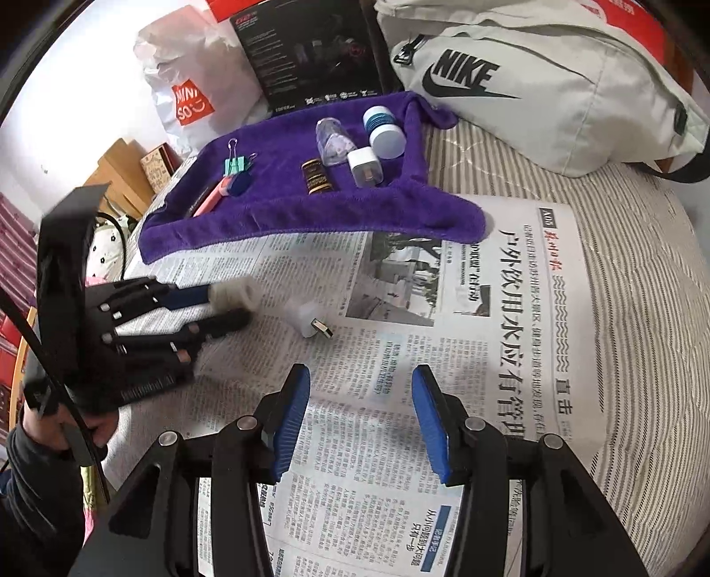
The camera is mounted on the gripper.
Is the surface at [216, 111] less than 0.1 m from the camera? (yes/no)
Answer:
no
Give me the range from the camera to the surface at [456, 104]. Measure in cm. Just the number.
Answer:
24.9
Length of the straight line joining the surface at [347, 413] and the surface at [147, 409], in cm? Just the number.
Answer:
19.0
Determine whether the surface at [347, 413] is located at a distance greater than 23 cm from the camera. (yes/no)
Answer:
no
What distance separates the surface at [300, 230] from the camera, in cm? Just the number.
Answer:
23.2
